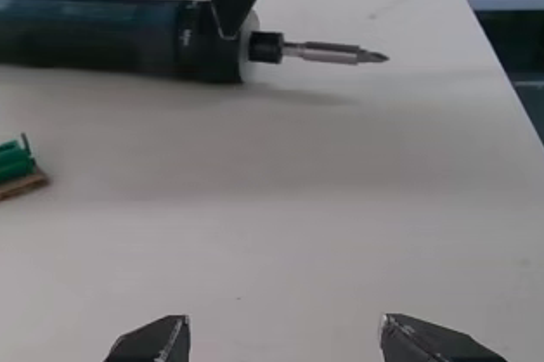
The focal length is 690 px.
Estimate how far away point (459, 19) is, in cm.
39.0
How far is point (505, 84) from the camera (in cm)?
34.5
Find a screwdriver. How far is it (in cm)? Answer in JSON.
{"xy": [160, 37], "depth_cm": 33.1}
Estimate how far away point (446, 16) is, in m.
0.393
